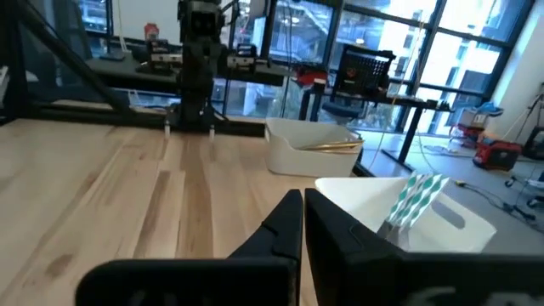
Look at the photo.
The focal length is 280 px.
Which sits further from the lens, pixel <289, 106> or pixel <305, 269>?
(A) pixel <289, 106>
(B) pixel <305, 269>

A

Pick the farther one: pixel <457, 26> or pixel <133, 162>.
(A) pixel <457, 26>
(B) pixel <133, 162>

A

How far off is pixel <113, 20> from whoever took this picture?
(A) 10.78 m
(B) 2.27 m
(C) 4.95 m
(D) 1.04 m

B

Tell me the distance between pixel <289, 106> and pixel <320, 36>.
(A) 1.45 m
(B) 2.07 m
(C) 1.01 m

C

